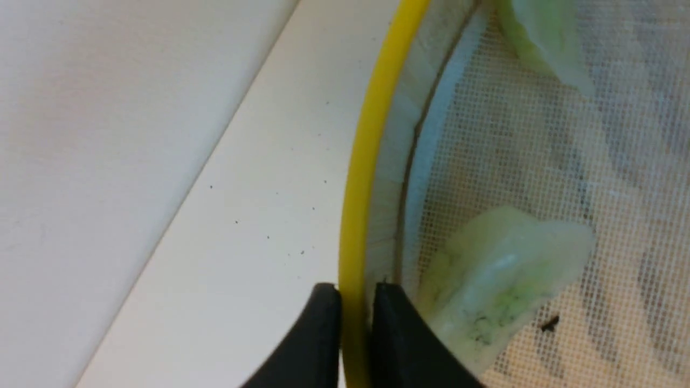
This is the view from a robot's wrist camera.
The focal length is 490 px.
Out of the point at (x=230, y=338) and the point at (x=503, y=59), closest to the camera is the point at (x=503, y=59).
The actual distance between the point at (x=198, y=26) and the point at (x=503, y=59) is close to 141 millimeters.
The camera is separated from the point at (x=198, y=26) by 211 millimeters.
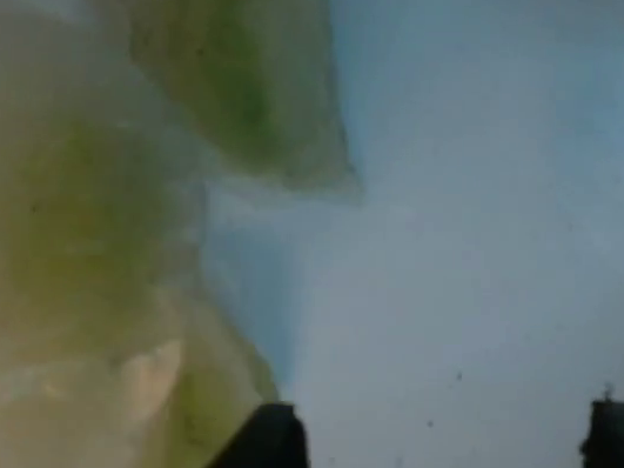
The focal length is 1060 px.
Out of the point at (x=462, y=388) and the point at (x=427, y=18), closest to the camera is the point at (x=427, y=18).
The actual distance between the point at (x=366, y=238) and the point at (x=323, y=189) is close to 14 millimeters.
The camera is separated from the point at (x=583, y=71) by 156 millimeters.
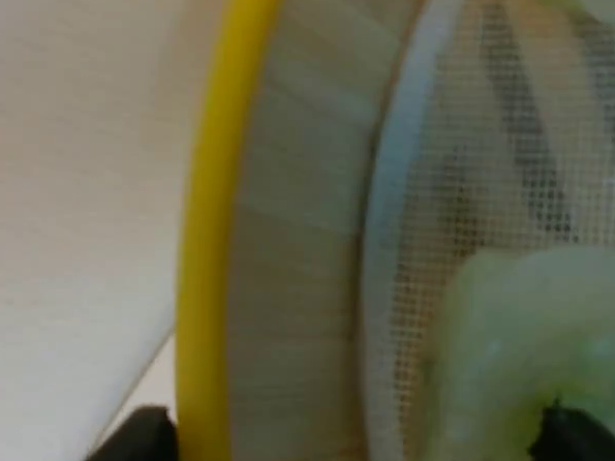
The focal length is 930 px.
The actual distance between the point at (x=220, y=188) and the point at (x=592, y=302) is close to 49 millimeters.
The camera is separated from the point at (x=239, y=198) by 118 millimeters.
